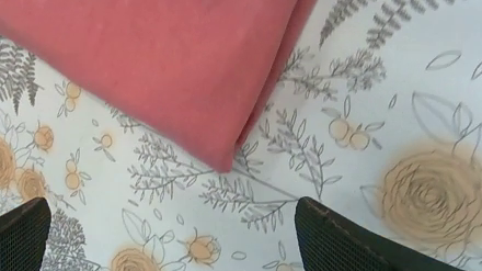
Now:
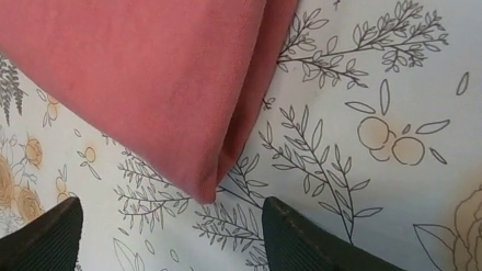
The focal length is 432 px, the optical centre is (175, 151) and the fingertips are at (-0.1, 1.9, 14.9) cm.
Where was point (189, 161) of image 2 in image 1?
[217, 144]
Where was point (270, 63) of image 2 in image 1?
[273, 80]
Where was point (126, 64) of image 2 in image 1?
[169, 71]
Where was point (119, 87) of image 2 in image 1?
[160, 87]
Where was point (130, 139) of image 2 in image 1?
[168, 126]
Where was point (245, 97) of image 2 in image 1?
[258, 101]
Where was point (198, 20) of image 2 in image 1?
[236, 46]
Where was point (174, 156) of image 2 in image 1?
[205, 140]
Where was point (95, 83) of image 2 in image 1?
[137, 83]
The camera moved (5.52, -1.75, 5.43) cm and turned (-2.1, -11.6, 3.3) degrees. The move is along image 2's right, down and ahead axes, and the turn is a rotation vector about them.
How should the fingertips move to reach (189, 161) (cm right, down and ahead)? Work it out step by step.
Same point in image 1: (217, 144)
Lens distortion: small
With the camera's turn undone = (217, 144) rotated by (2.1, 11.6, -3.3) degrees = (307, 122)
Shift in x = 307 - 189 = 118 px
Pixels from centre = 307 - 175 = 132 px
Depth = (focal length * move right - pixels from centre * move ahead) / shift = (432 * 5.52 - 132 * 5.43) / 118 = (2384.64 - 716.76) / 118 = 1667.88 / 118 = 14.1 cm
Right of the camera = (x - centre x) * depth / focal length = (189 - 175) * 14.1 / 432 = 0.5 cm
Down from the camera = (y - centre y) * depth / focal length = (161 - 151) * 14.1 / 432 = 0.3 cm
Offset = (right, down, depth) - fingertips = (0.5, 0.3, 14.1) - (-0.1, 1.9, 14.9) = (0.6, -1.6, -0.8) cm
Between the fingers? maybe
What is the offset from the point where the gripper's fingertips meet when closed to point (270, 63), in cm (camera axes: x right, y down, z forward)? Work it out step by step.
Same point in image 1: (273, 80)
Lens distortion: small
With the camera's turn undone = (273, 80) rotated by (2.1, 11.6, -3.3) degrees = (367, 49)
Shift in x = 367 - 270 = 97 px
Pixels from centre = 367 - 175 = 192 px
Depth = (focal length * move right - pixels from centre * move ahead) / shift = (432 * 5.52 - 192 * 5.43) / 97 = (2384.64 - 1042.56) / 97 = 1342.08 / 97 = 13.8 cm
Right of the camera = (x - centre x) * depth / focal length = (270 - 175) * 13.8 / 432 = 3.0 cm
Down from the camera = (y - centre y) * depth / focal length = (63 - 151) * 13.8 / 432 = -2.8 cm
Offset = (right, down, depth) - fingertips = (3.0, -2.8, 13.8) - (-0.1, 1.9, 14.9) = (3.1, -4.7, -1.1) cm
Between the fingers? no
